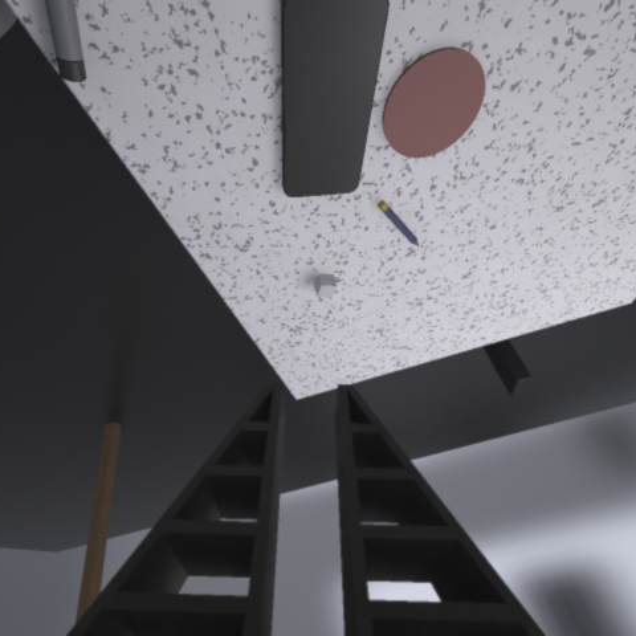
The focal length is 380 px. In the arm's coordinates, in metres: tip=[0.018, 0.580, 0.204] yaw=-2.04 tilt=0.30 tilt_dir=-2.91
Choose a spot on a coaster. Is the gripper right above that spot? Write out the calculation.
Coaster: pixel (433, 102)
Going straight down, the gripper lands at: (238, 52)
Error right in the image ≈ 0.165 m
Error up in the image ≈ -0.049 m
Image right, in the arm's axes = (cos(yaw), sin(yaw)) = (cos(-2.04), sin(-2.04)) = (-0.452, -0.892)
Image up, in the arm's axes = (-sin(yaw), cos(yaw)) = (0.892, -0.452)
Move = error right · image right + error up · image up = 0.165 · (-0.452, -0.892) + (-0.049) · (0.892, -0.452) = (-0.118, -0.125) m
New position = tip + move = (0.018, 0.580) + (-0.118, -0.125) = (-0.100, 0.455) m
Length of the move = √((-0.118)² + (-0.125)²) = 0.172 m
Lined up (within 0.02 m)? 0.172 ≥ 0.02, so no
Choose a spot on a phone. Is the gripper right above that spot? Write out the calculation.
Phone: pixel (327, 90)
Going straight down, the gripper lands at: (238, 52)
Error right in the image ≈ 0.068 m
Error up in the image ≈ -0.030 m
Image right, in the arm's axes = (cos(yaw), sin(yaw)) = (cos(-2.04), sin(-2.04)) = (-0.452, -0.892)
Image up, in the arm's axes = (-sin(yaw), cos(yaw)) = (0.892, -0.452)
Move = error right · image right + error up · image up = 0.068 · (-0.452, -0.892) + (-0.030) · (0.892, -0.452) = (-0.057, -0.047) m
New position = tip + move = (0.018, 0.580) + (-0.057, -0.047) = (-0.039, 0.533) m
Length of the move = √((-0.057)² + (-0.047)²) = 0.074 m
Lined up (within 0.02 m)? 0.074 ≥ 0.02, so no
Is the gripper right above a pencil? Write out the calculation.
Pencil: pixel (398, 223)
Going straight down, the gripper lands at: (238, 52)
Error right in the image ≈ 0.155 m
Error up in the image ≈ -0.175 m
Image right, in the arm's axes = (cos(yaw), sin(yaw)) = (cos(-2.04), sin(-2.04)) = (-0.452, -0.892)
Image up, in the arm's axes = (-sin(yaw), cos(yaw)) = (0.892, -0.452)
Move = error right · image right + error up · image up = 0.155 · (-0.452, -0.892) + (-0.175) · (0.892, -0.452) = (-0.226, -0.059) m
New position = tip + move = (0.018, 0.580) + (-0.226, -0.059) = (-0.208, 0.521) m
Length of the move = √((-0.226)² + (-0.059)²) = 0.234 m
Lined up (within 0.02 m)? 0.234 ≥ 0.02, so no
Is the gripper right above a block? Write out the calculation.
Block: pixel (325, 285)
Going straight down, the gripper lands at: (238, 52)
Error right in the image ≈ 0.070 m
Error up in the image ≈ -0.248 m
Image right, in the arm's axes = (cos(yaw), sin(yaw)) = (cos(-2.04), sin(-2.04)) = (-0.452, -0.892)
Image up, in the arm's axes = (-sin(yaw), cos(yaw)) = (0.892, -0.452)
Move = error right · image right + error up · image up = 0.070 · (-0.452, -0.892) + (-0.248) · (0.892, -0.452) = (-0.253, 0.050) m
New position = tip + move = (0.018, 0.580) + (-0.253, 0.050) = (-0.235, 0.630) m
Length of the move = √((-0.253)² + 0.050²) = 0.258 m
Lined up (within 0.02 m)? 0.258 ≥ 0.02, so no
